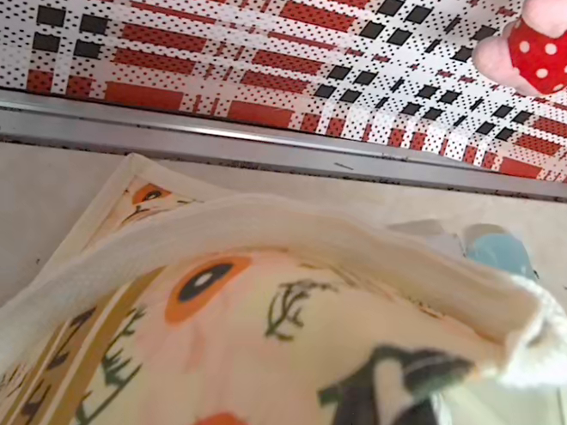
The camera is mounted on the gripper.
**Could you estimate how far the surface at [392, 37] is from the camera? I need it in centimeters. Answer in a sentence.**
The surface at [392, 37] has a depth from the camera of 52.7 cm.

**Tell me the distance between the surface at [93, 148] and the surface at [319, 159]. I need it in centimeters. Answer in a sentence.**
The surface at [319, 159] lies at a distance from the surface at [93, 148] of about 22.1 cm.

**The surface at [565, 255] is how far from the camera? I need it in centimeters. Answer in a sentence.**
The camera depth at the surface at [565, 255] is 68.6 cm.

